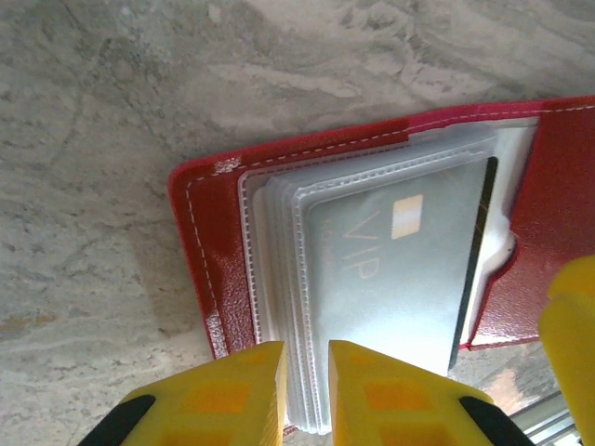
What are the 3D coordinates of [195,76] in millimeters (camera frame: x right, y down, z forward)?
(-20, -28, 70)

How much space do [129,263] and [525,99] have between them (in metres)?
0.118

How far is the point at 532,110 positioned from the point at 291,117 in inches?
2.87

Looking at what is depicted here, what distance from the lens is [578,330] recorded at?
90 millimetres

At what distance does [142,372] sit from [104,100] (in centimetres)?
7.1

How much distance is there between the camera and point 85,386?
0.093m

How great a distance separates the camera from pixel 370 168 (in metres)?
0.082

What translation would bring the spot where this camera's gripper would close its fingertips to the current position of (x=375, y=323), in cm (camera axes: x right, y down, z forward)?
(2.0, -0.6, 1.2)

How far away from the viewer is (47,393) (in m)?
0.090

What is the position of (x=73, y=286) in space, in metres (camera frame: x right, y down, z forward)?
(-0.050, 0.014, 0.080)

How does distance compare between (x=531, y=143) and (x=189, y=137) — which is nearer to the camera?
(x=189, y=137)

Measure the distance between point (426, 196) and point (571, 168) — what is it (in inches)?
2.49

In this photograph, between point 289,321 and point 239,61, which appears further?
point 289,321

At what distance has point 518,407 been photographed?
0.235m

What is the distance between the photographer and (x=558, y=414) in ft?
0.927

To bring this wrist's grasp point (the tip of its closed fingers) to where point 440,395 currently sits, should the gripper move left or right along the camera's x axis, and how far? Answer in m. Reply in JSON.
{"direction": "right", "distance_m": 0.023}

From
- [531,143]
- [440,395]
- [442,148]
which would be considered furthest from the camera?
[531,143]

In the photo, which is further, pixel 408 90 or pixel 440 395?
pixel 408 90

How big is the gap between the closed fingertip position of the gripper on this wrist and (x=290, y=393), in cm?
2.4

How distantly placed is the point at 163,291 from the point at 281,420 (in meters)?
0.041

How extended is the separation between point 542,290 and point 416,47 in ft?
0.370

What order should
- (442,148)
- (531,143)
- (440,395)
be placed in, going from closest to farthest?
(440,395), (442,148), (531,143)

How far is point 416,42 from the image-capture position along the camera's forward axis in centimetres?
8.5

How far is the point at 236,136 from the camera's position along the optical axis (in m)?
0.078

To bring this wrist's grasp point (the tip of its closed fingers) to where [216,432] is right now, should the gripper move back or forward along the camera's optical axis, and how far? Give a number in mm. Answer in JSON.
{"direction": "back", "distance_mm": 35}

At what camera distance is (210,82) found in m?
0.071

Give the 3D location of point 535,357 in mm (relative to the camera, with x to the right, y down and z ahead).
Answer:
(133, 76, 206)
